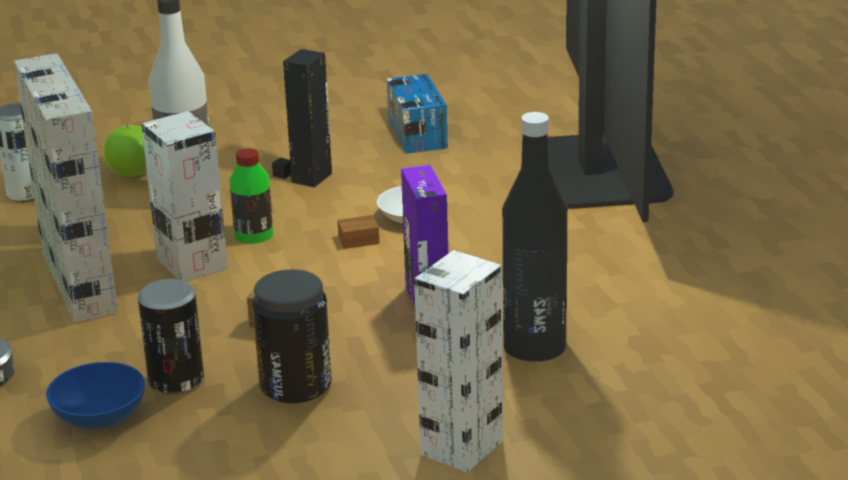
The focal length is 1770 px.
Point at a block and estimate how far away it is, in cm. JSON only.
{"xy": [281, 168], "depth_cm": 254.8}
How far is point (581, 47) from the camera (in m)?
2.46
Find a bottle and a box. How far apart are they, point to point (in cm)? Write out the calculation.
Bottle: at (534, 253), depth: about 203.3 cm
Box: at (417, 113), depth: about 259.0 cm
Difference across the image: about 24.3 cm
Depth difference = 259.0 - 203.3 = 55.7 cm
Straight-line distance = sqrt(difference across the image^2 + depth difference^2) = sqrt(24.3^2 + 55.7^2) = 60.8 cm
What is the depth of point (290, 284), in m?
2.01
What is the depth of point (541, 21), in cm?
306.8
